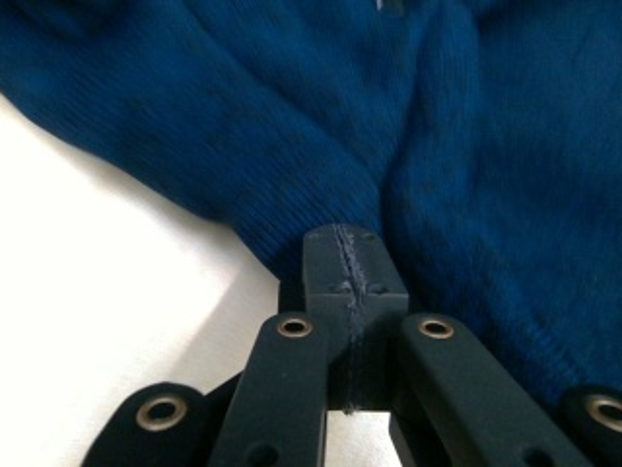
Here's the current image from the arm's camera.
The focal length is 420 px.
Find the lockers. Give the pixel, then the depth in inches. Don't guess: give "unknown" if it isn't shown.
unknown
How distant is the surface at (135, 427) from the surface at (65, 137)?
The surface at (65, 137) and the surface at (135, 427) are 3.7 in apart.
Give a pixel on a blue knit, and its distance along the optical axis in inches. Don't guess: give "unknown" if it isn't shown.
(519, 146), 6.2 in
